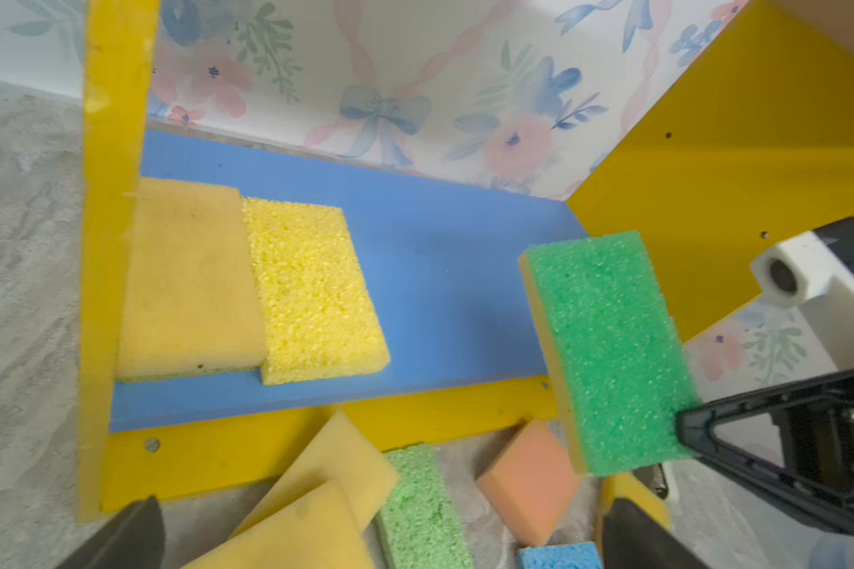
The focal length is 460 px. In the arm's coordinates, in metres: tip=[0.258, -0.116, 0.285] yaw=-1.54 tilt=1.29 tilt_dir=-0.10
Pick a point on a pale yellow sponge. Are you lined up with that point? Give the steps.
Pale yellow sponge: pixel (325, 340)
Spot straight below the gripper: below the picture
Gap right in the picture ≈ 0.022 m
Gap up in the picture ≈ 0.129 m
Picture right, in the arm's axes = (cos(yaw), sin(yaw)) = (cos(-1.54), sin(-1.54)) = (0.031, -1.000)
Picture up, in the arm's axes = (-sin(yaw), cos(yaw)) = (1.000, 0.031)
Move = gap right * picture right + gap up * picture up = 0.022 * (0.031, -1.000) + 0.129 * (1.000, 0.031) = (0.130, -0.018) m
Target = tip + move = (0.258, -0.116) + (0.130, -0.018) = (0.388, -0.134) m
Distance to move = sqrt(0.130^2 + (-0.018)^2) = 0.131 m
Lined up (within 0.02 m)? 0.131 >= 0.02, so no
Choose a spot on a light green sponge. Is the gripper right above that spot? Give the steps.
Light green sponge: pixel (612, 351)
Spot straight below the gripper: below the picture
Gap right in the picture ≈ 0.164 m
Gap up in the picture ≈ 0.116 m
Picture right, in the arm's axes = (cos(yaw), sin(yaw)) = (cos(-1.54), sin(-1.54)) = (0.031, -1.000)
Picture up, in the arm's axes = (-sin(yaw), cos(yaw)) = (1.000, 0.031)
Move = gap right * picture right + gap up * picture up = 0.164 * (0.031, -1.000) + 0.116 * (1.000, 0.031) = (0.121, -0.160) m
Target = tip + move = (0.258, -0.116) + (0.121, -0.160) = (0.379, -0.276) m
Distance to move = sqrt(0.121^2 + (-0.160)^2) = 0.201 m
Lined up (within 0.02 m)? 0.201 >= 0.02, so no
